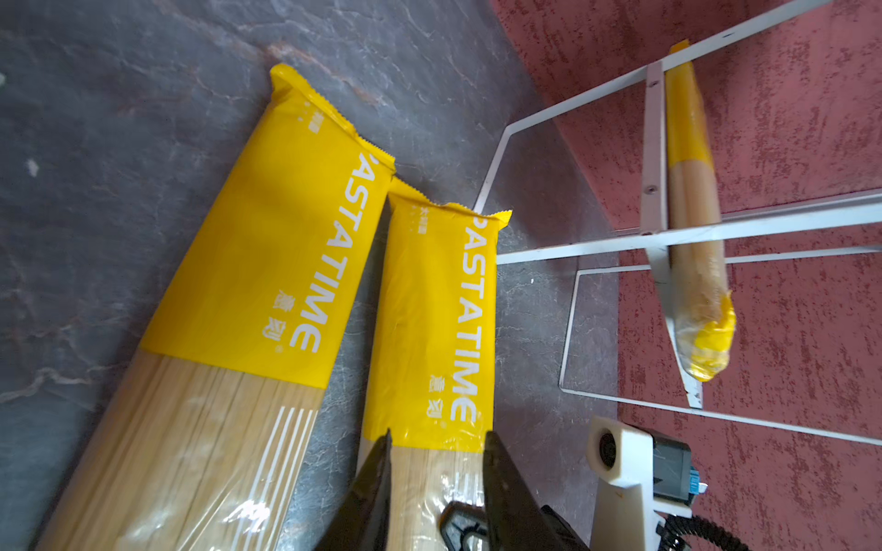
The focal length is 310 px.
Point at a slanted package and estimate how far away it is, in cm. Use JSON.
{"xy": [430, 383], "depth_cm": 19.0}
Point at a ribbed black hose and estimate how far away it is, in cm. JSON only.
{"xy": [699, 526], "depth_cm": 17.7}
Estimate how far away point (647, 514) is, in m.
0.168
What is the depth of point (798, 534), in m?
0.513
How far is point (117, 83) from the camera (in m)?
0.133
